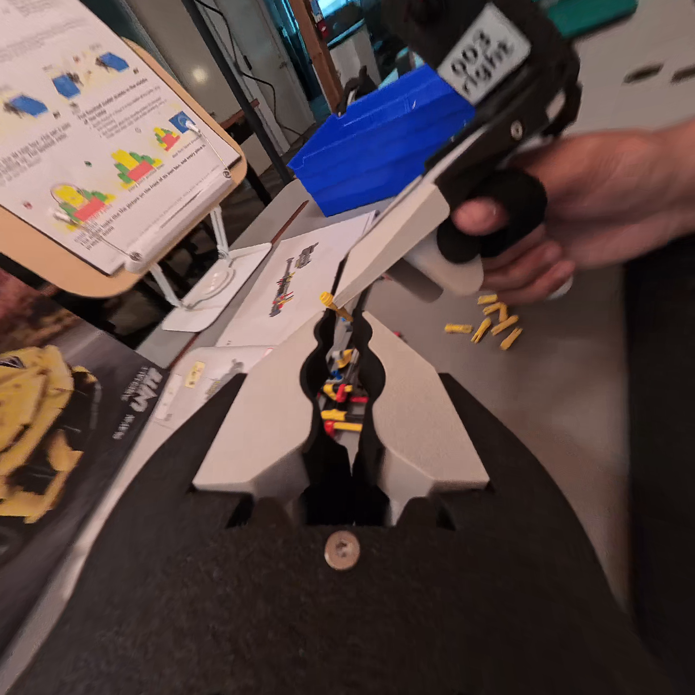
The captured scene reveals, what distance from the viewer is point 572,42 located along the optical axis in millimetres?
520

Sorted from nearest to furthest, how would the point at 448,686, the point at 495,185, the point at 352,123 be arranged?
the point at 448,686, the point at 495,185, the point at 352,123

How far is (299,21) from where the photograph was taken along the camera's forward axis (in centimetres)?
322.1

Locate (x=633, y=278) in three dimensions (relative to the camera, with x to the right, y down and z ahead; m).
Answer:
(0.189, -0.046, 0.193)

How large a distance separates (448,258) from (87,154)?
48.2cm

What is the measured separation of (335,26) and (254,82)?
63.31 inches

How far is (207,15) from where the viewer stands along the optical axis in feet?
11.810

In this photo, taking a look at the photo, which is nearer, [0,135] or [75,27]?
[0,135]

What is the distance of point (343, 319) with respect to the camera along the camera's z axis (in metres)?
0.317

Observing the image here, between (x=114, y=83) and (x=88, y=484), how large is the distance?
0.513 metres

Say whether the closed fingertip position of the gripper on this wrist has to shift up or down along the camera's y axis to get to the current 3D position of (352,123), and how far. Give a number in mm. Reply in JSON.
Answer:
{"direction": "up", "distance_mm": 416}

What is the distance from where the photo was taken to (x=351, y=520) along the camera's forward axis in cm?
18.8

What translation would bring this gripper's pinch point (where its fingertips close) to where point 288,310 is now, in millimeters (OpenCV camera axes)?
(-77, -34, 227)

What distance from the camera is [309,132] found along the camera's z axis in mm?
4774

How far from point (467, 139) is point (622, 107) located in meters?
0.367

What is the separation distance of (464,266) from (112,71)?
0.562 m

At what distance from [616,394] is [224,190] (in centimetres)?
52.5

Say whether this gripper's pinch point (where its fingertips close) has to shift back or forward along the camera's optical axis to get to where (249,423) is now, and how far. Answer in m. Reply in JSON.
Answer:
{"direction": "back", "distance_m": 0.075}

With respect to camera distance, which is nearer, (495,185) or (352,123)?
(495,185)

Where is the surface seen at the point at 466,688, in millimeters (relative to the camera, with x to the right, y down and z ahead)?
(15, 43, 37)

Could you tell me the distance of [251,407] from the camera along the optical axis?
8.3 centimetres

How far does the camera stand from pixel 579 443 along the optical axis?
0.162 metres

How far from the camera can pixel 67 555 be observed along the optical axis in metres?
0.293

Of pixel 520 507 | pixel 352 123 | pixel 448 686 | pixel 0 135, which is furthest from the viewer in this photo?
pixel 352 123

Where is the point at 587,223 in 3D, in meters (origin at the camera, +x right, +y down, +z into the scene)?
(0.138, -0.071, 0.168)

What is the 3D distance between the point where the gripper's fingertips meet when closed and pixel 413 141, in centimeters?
35.1

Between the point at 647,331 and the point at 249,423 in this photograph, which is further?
the point at 647,331
